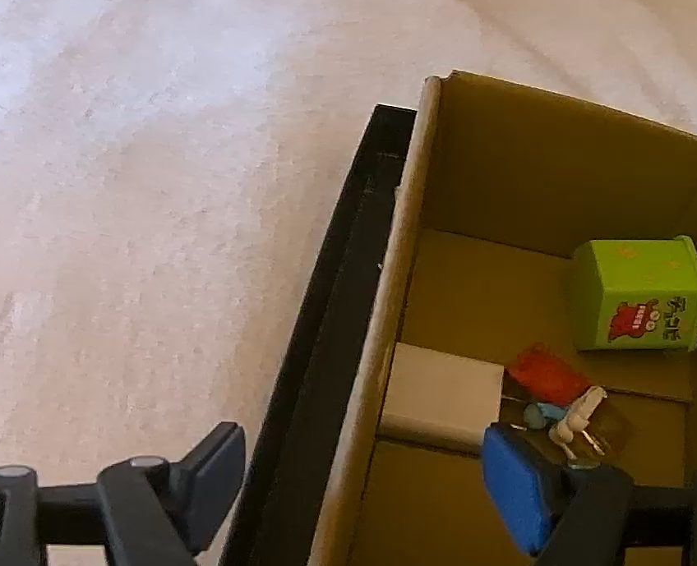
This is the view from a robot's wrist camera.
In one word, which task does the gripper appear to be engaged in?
Picking
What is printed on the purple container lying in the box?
The container is green rather than purple, and it bears a red cartoon character with dark lettering beside it.
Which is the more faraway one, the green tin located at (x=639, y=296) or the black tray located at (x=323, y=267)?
The black tray
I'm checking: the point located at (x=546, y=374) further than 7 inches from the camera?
Yes
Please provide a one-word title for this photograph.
Box
